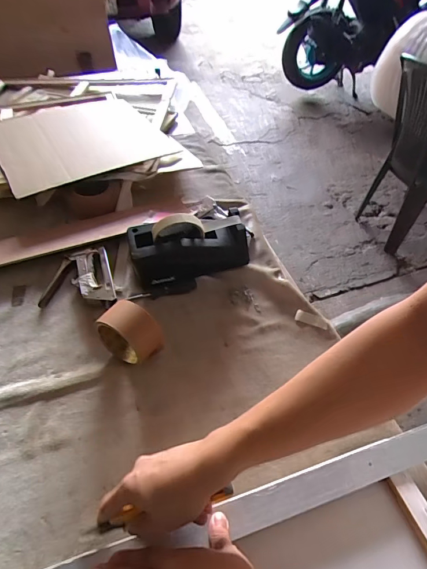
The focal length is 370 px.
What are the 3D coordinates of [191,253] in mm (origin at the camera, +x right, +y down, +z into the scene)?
(-37, -51, 614)

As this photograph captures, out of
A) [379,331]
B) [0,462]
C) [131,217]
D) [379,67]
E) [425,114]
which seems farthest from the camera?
[379,67]

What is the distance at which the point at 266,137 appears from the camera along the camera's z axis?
8.533 ft

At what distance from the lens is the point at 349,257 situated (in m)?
1.827

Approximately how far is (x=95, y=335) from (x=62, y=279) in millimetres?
137

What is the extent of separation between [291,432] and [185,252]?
0.352 m

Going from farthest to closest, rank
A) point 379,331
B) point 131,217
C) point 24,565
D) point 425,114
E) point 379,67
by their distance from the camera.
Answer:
point 379,67 → point 425,114 → point 131,217 → point 24,565 → point 379,331

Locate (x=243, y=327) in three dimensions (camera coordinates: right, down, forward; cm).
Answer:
(5.1, 7.2, 61.7)

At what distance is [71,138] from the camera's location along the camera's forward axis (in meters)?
0.893

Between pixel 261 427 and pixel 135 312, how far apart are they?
0.867ft

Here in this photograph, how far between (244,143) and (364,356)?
7.989 ft

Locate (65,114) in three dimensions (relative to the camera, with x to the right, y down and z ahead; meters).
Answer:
(-0.392, -0.450, 0.978)

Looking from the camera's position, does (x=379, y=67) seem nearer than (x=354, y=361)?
No

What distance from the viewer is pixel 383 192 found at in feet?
7.120

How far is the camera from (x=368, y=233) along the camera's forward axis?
195.7 centimetres

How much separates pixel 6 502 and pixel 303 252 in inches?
64.13

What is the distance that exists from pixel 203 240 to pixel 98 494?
0.392 meters

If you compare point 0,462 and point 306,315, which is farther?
point 306,315

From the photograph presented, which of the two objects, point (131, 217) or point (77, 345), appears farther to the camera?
point (131, 217)

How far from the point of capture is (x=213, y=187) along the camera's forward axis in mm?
882

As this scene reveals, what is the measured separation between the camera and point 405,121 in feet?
5.037

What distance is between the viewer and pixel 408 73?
1457mm

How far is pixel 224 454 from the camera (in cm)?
33.9
